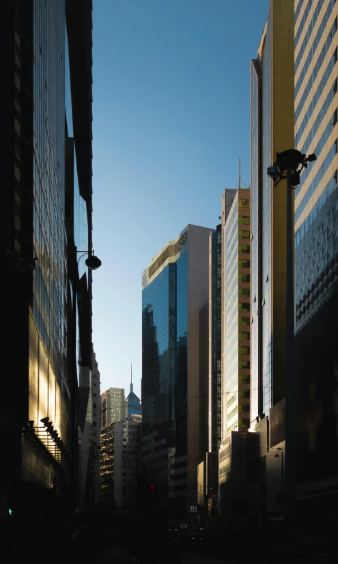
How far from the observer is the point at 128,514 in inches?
767

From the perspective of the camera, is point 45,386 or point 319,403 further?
point 319,403

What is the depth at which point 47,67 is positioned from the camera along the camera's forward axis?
156ft

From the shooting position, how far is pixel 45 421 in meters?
40.4

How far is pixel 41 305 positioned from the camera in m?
43.8

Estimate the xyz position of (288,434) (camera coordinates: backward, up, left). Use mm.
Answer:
(-31516, -5939, -4661)

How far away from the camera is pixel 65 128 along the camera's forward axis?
76000 millimetres

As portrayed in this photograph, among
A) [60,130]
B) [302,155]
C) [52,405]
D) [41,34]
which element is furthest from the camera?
[60,130]

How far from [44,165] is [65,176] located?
1236 inches

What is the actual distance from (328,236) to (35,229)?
136 ft

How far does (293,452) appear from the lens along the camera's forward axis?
31.6 m

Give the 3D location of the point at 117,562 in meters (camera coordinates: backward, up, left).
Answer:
(-9.43, -3.28, 0.61)

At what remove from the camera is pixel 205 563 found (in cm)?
3641

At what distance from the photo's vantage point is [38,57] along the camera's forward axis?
4084cm

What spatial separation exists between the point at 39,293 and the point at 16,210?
900cm

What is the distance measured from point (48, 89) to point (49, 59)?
2.03 metres

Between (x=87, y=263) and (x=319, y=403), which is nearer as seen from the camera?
(x=87, y=263)

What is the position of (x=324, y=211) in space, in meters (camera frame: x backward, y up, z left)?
(-75.69, 6.59, -14.58)

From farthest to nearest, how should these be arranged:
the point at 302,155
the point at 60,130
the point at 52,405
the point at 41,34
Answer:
the point at 60,130
the point at 52,405
the point at 41,34
the point at 302,155

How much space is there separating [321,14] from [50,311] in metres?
43.1

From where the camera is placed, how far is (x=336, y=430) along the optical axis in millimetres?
71125

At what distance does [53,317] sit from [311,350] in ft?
111
